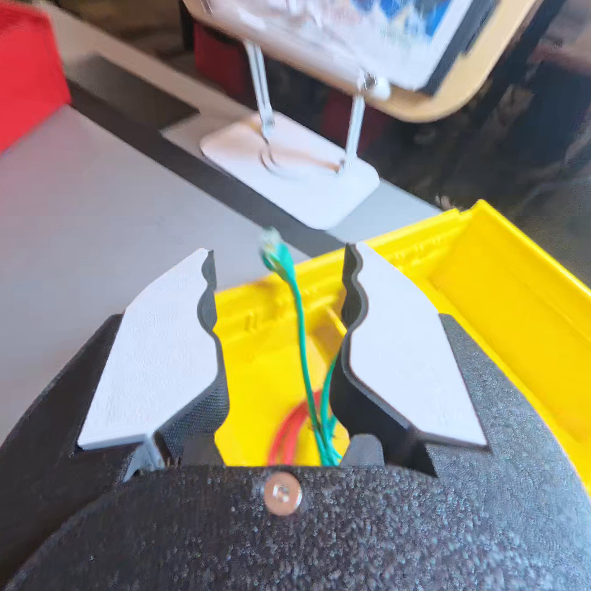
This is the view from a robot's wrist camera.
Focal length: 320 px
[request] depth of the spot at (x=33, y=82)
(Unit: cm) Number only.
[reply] 36.3
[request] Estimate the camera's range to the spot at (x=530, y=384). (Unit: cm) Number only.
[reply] 31.5
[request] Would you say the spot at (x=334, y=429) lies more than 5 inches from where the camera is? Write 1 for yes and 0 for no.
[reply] 1
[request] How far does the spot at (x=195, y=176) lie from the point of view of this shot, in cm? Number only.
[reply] 39.8
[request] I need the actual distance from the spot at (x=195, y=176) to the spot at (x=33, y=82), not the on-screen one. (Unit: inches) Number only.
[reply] 9.0
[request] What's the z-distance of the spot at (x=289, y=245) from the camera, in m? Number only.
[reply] 0.366
